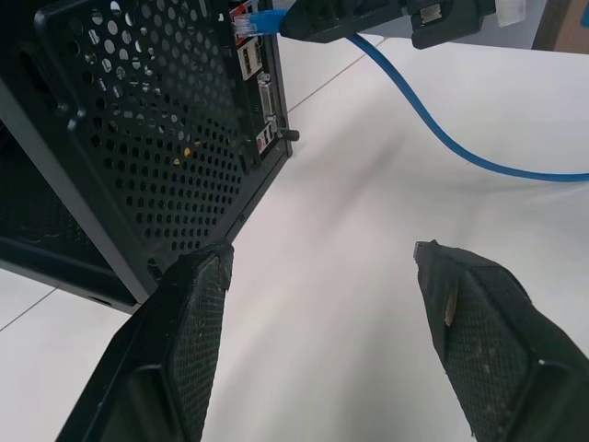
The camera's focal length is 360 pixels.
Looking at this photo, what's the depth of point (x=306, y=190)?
~29.3 centimeters
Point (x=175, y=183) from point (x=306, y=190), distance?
~12.3 centimeters
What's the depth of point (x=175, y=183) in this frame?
~19.5 centimeters
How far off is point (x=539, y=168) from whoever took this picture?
~26.8 centimeters
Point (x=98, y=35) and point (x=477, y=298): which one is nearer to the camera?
point (x=477, y=298)
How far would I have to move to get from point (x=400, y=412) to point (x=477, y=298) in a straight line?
~12.0 centimeters
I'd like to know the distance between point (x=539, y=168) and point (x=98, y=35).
~29.2 centimeters
